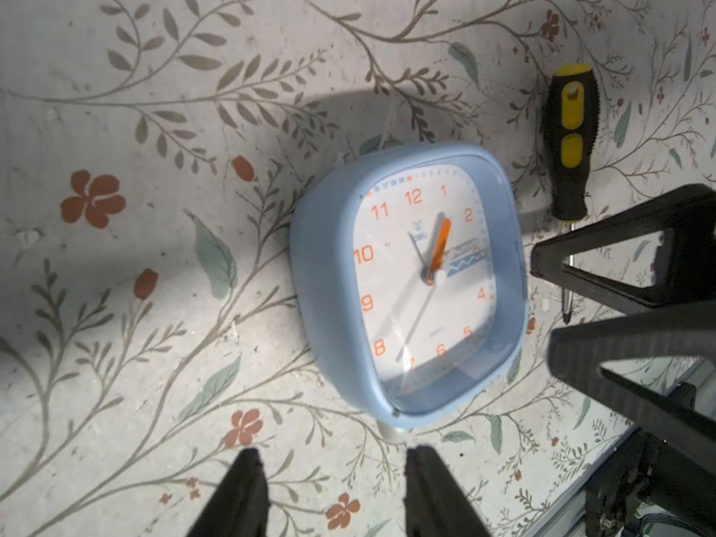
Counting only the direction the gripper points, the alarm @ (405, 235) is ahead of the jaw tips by 2.8 inches.
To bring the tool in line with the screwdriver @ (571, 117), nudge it right.
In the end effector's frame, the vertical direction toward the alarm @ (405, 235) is up.
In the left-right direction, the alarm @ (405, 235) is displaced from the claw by 1.1 inches to the right.
